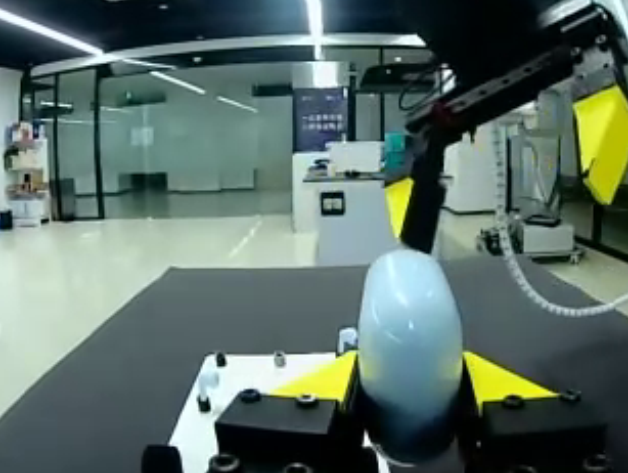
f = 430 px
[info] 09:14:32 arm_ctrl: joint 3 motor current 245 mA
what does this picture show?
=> it shows a robot gripper holding a shiny light blue object over a dark table in a lab-like room.
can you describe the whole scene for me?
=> a gripper with black and yellow parts is holding a smooth, pale blue rounded object above a dark table, with a white plate partly visible below. a black robot arm with yellow pieces reaches in from the upper right. behind it is a bright room with glass walls, a pale floor, shelves and some equipment.
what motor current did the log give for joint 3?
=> 245 mA
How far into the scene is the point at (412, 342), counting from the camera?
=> 3.6 in
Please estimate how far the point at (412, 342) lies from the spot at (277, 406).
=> 1.3 in
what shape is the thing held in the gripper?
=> it's a smooth, elongated oval with a rounded top.
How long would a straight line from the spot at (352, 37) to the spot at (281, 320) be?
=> 192.4 in
